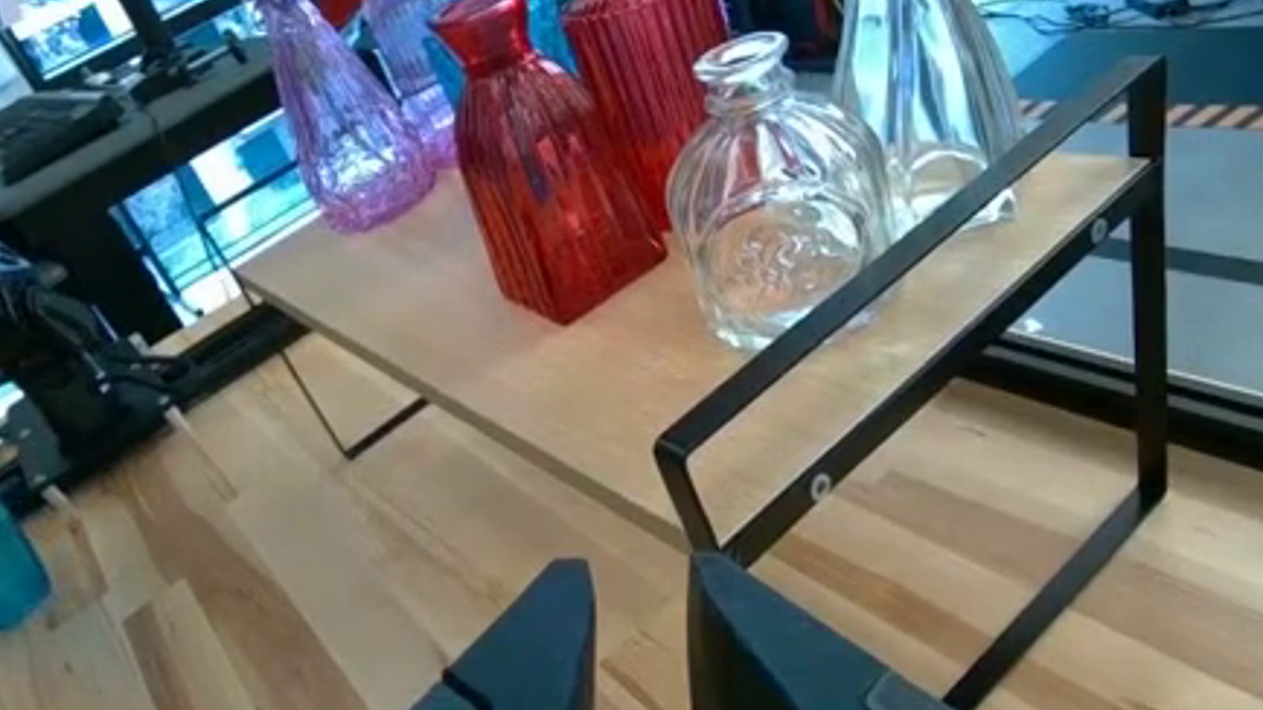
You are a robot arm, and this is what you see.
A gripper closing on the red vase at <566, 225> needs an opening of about five centimetres.
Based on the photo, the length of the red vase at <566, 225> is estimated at eleven centimetres.
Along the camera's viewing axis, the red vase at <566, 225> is thirty-four centimetres out.
